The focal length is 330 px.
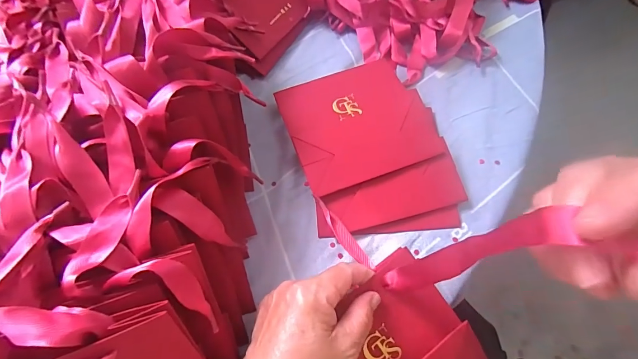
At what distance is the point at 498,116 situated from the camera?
0.381 m

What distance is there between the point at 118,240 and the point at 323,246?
6.76 inches

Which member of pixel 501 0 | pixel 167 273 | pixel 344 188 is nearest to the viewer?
pixel 167 273

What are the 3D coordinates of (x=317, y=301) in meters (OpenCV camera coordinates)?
(-0.001, 0.083, 0.227)

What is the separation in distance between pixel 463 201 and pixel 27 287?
34.9 cm

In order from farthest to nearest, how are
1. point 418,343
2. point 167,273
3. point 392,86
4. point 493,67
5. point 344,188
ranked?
point 493,67 → point 392,86 → point 344,188 → point 418,343 → point 167,273

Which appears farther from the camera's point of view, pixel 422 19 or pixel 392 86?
pixel 422 19

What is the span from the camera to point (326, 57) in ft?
1.418

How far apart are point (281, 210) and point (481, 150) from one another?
226 millimetres

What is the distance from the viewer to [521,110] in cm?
38.1

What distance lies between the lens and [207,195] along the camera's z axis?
261mm

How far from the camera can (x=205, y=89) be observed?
0.278 m

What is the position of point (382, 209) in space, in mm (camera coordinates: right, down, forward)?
(62, 29, 325)

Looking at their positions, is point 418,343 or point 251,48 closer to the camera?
point 418,343

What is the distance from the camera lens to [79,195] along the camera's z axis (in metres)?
0.229

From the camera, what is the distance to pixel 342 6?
0.438 metres

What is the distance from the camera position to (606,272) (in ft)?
0.417

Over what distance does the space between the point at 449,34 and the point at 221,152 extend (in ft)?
1.000

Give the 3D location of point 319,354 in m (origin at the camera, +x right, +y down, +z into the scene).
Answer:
(0.001, 0.112, 0.215)

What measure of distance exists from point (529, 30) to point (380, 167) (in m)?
0.308

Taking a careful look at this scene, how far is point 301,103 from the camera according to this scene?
36.7 cm

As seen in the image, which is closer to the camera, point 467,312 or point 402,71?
point 402,71

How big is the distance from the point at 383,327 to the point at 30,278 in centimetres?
24.9
